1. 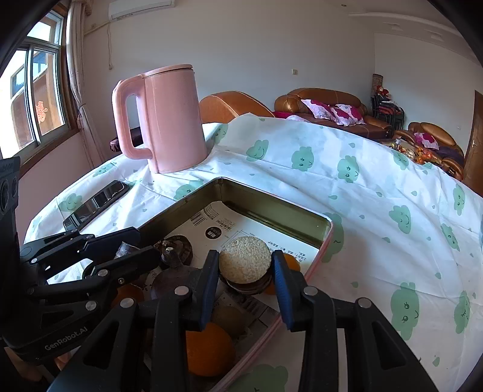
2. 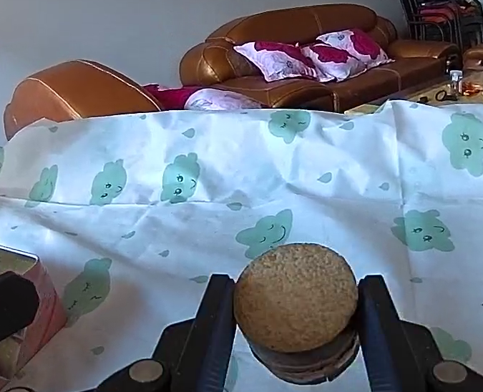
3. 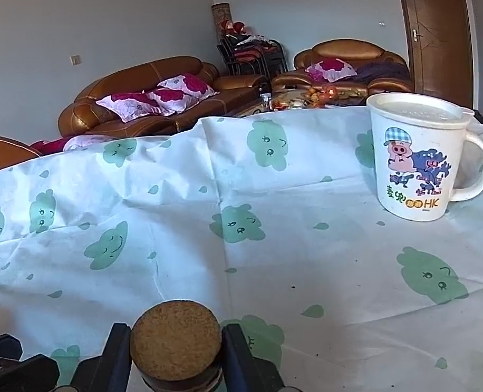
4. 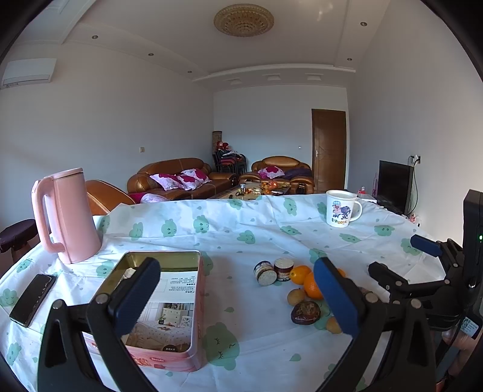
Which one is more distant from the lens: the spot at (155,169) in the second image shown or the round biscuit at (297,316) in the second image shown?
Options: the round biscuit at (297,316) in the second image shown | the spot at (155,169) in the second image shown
the spot at (155,169) in the second image shown

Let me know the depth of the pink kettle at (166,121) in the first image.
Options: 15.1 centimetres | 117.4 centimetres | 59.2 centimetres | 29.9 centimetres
29.9 centimetres

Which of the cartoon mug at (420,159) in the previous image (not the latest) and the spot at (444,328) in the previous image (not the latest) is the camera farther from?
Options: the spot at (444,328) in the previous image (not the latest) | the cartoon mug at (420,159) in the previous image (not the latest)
the cartoon mug at (420,159) in the previous image (not the latest)

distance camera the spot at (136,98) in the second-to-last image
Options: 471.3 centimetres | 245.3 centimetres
245.3 centimetres

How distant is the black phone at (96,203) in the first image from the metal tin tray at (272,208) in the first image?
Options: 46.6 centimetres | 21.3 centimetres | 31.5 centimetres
31.5 centimetres

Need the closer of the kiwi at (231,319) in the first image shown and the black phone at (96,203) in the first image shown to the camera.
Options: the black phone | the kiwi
the kiwi

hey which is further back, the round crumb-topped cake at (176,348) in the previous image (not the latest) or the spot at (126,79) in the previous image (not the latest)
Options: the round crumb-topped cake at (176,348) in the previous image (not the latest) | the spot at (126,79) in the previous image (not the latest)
the spot at (126,79) in the previous image (not the latest)

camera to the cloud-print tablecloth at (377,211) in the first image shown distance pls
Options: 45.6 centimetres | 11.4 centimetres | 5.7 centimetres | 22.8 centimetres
22.8 centimetres

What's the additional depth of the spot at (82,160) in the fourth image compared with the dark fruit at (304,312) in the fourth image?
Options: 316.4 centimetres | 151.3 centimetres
151.3 centimetres

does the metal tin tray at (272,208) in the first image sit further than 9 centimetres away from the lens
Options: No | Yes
Yes

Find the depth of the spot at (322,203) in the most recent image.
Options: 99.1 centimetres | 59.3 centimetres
59.3 centimetres

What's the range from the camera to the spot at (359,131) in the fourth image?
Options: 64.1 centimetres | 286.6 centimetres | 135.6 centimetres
286.6 centimetres

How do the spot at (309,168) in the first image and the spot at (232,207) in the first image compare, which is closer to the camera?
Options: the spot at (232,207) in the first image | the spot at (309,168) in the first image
the spot at (232,207) in the first image

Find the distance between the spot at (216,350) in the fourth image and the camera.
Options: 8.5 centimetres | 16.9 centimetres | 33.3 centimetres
16.9 centimetres

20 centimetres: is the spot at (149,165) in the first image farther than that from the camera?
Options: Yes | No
Yes

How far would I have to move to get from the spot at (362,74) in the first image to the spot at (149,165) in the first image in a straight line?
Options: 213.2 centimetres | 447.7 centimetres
447.7 centimetres

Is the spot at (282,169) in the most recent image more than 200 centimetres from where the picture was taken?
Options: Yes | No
Yes

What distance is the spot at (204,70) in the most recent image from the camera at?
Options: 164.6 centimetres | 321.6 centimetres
321.6 centimetres

